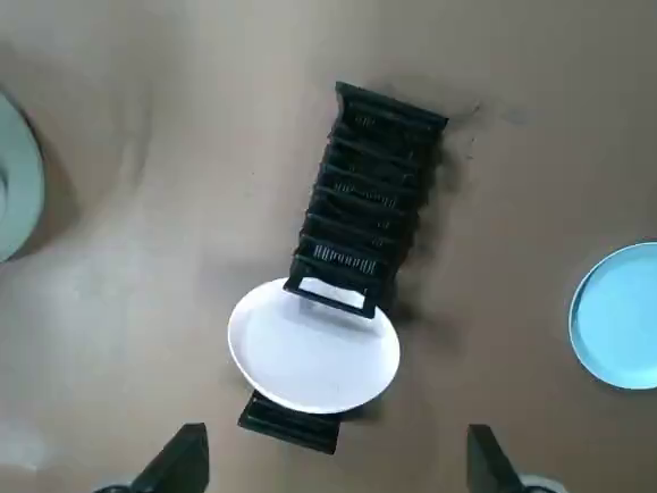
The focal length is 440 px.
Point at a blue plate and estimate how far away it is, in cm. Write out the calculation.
Position in the image: (647, 309)
Edge pixels: (647, 243), (647, 387)
Size in the image = 387 - 243 = 144 px
True size ≈ 18.4 cm
Depth = focal length * true size / size in the image = 440 * 18.4 / 144 = 56.2 cm
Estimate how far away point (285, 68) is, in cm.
50.9
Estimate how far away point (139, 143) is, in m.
0.532
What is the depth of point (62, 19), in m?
0.509
